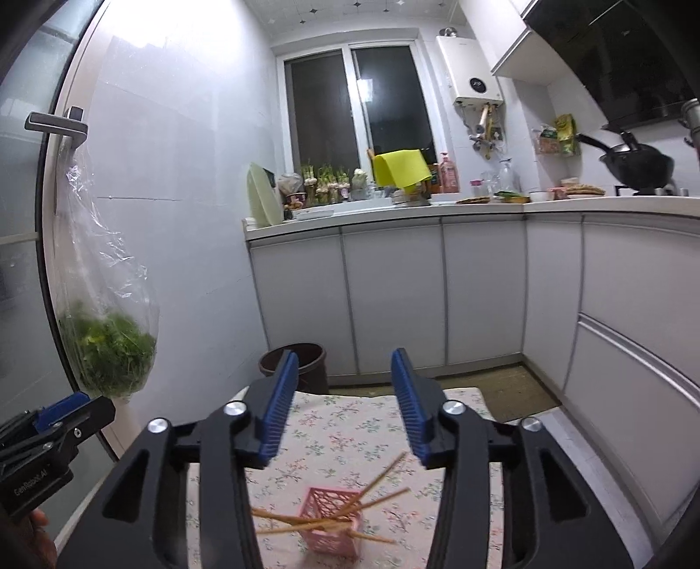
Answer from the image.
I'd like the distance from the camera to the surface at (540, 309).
0.901 metres
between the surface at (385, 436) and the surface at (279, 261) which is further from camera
the surface at (279, 261)
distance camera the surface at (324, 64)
1.459 metres
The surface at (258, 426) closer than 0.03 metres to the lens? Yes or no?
no
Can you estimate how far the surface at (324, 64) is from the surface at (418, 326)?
1.898 metres
